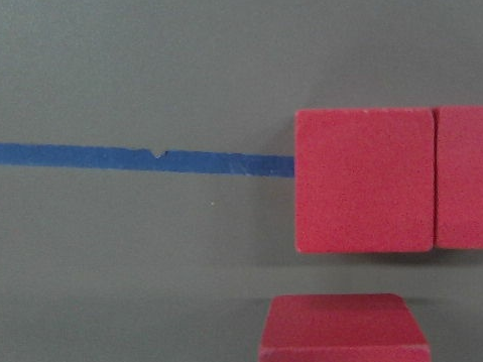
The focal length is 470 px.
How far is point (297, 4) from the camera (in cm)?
21.1
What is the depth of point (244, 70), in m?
0.212
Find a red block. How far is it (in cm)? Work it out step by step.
Location: (360, 343)
Endpoints: (261, 343), (427, 343)
Size in the image = 427 − 261 = 166 px
True size ≈ 5.1 cm
Distance = focal length × true size ÷ size in the image = 470 × 5.1 ÷ 166 = 14.4 cm
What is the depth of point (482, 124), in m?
0.167
